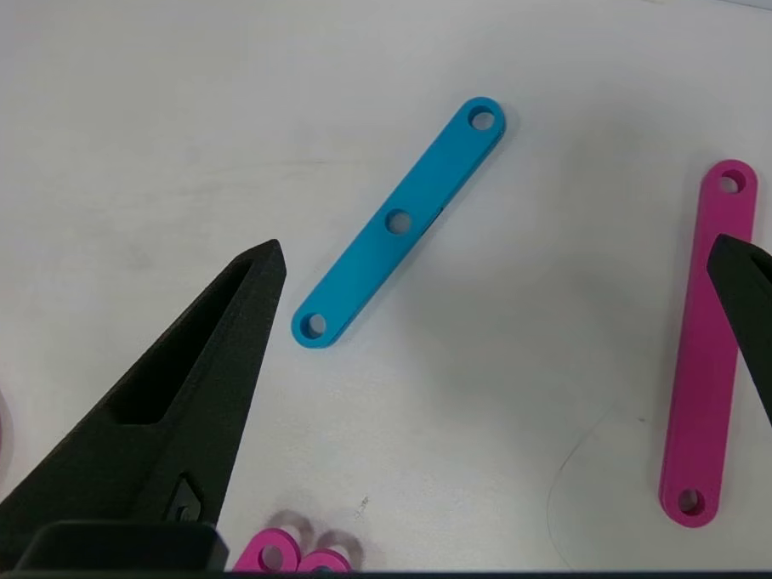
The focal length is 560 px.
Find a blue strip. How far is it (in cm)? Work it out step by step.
Position in the image: (455, 155)
Edges: (379, 207), (418, 240)
Apparent size = √((418 − 379)² + (240 − 207)²) = 51 px
Physical size ≈ 2.0 cm
Depth = focal length × physical size ÷ apparent size = 560 × 2.0 ÷ 51 = 22.0 cm
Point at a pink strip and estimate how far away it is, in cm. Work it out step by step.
Position in the image: (693, 462)
Edges: (685, 525), (730, 160)
Apparent size = √((730 − 685)² + (525 − 160)²) = 368 px
Physical size ≈ 12.8 cm
Depth = focal length × physical size ÷ apparent size = 560 × 12.8 ÷ 368 = 19.5 cm
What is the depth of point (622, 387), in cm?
19.9
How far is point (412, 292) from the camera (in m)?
0.213
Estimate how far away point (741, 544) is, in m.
0.188
